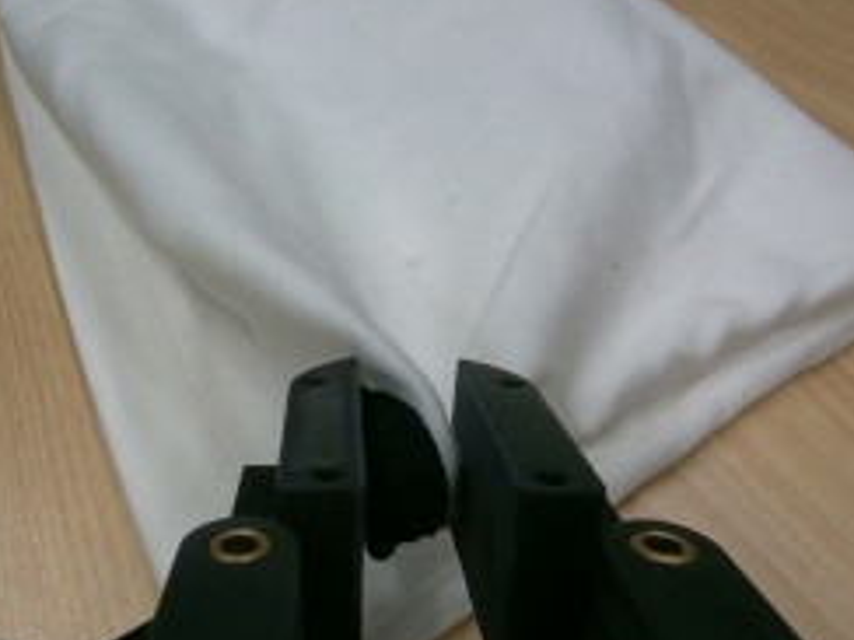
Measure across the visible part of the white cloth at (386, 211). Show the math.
Real size ≈ 18.9 cm
Endpoints: (56, 267), (829, 138)
Size in pixels = √((829 - 56)² + (267 - 138)²) = 784 px
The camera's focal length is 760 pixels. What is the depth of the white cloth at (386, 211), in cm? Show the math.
Distance = focal length × real size / size in pixels = 760 × 18.9 / 784 = 18.3 cm
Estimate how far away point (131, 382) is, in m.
0.147
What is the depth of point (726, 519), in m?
0.132
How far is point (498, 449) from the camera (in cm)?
7.9
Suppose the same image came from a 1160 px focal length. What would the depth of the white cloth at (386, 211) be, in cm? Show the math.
Distance = focal length × real size / size in pixels = 1160 × 18.9 / 784 = 28.0 cm
